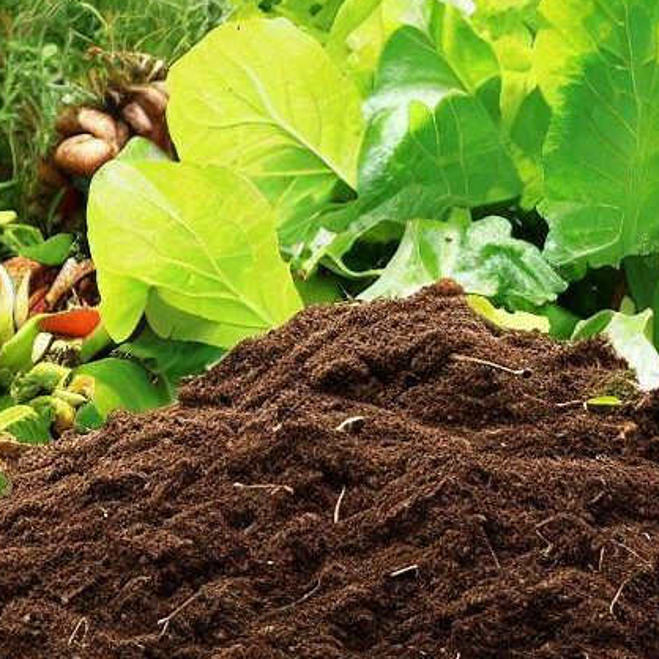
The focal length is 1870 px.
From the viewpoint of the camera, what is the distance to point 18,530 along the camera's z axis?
69.4 inches

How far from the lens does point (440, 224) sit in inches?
97.5

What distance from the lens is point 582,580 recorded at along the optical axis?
1476 mm

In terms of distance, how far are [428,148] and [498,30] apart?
0.35 metres

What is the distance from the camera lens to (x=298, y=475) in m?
1.65

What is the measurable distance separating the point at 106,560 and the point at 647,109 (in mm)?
983

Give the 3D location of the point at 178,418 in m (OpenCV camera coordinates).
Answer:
(-0.15, 0.09, 1.85)

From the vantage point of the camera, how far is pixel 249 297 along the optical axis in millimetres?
2328

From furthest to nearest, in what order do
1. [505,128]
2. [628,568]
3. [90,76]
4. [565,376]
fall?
[90,76], [505,128], [565,376], [628,568]

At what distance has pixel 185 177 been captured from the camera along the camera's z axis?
2.24m

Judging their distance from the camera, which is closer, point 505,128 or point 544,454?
point 544,454

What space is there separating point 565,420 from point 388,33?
958 millimetres

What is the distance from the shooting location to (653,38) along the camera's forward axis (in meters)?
2.23

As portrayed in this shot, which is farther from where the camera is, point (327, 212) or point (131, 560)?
point (327, 212)

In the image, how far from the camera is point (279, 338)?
1947mm

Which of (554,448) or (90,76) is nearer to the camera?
(554,448)

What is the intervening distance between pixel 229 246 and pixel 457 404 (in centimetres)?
61

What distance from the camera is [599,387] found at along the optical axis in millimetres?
1761

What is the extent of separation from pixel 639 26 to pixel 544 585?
96 cm

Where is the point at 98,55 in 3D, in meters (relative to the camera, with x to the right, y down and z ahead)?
(-0.46, -0.54, 3.70)

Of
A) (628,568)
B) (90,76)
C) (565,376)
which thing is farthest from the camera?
(90,76)

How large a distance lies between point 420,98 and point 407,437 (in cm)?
84

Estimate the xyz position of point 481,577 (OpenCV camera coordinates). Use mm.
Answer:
(122, 199, 1499)
